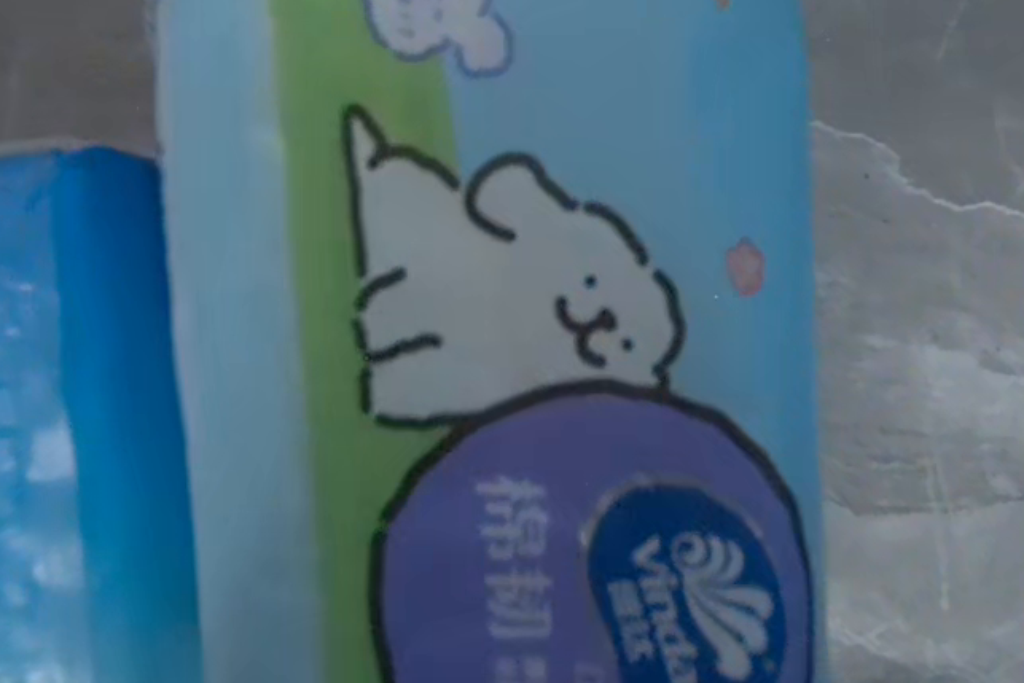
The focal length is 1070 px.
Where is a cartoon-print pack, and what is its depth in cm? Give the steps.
Pixel: (515, 265)
Edge pixels: (196, 505), (813, 480)
Size in pixels = √((813 - 196)² + (505 - 480)²) = 618 px
Actual size ≈ 5.6 cm
Depth = focal length × actual size / size in pixels = 1070 × 5.6 / 618 = 9.7 cm
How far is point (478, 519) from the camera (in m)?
0.093
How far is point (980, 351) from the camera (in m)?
0.205
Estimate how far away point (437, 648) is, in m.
0.092
